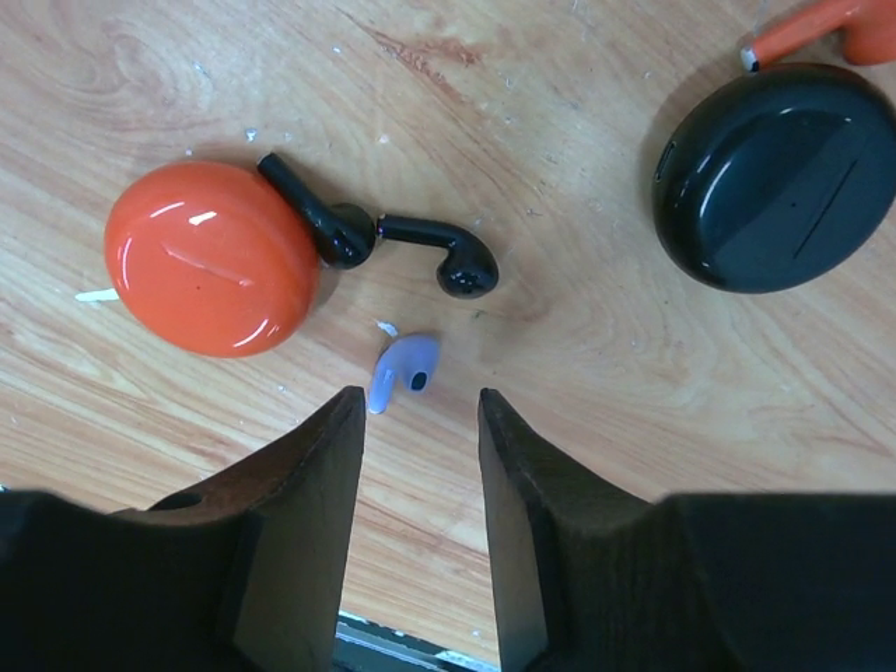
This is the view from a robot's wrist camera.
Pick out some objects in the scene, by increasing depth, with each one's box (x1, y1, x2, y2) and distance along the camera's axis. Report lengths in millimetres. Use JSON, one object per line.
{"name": "black earbud case", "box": [652, 64, 896, 293], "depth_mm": 110}
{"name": "orange earbud case", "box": [105, 161, 319, 357], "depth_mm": 121}
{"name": "black earbud", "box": [258, 153, 500, 298], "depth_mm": 126}
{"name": "purple earbud", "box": [368, 335, 440, 414], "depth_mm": 156}

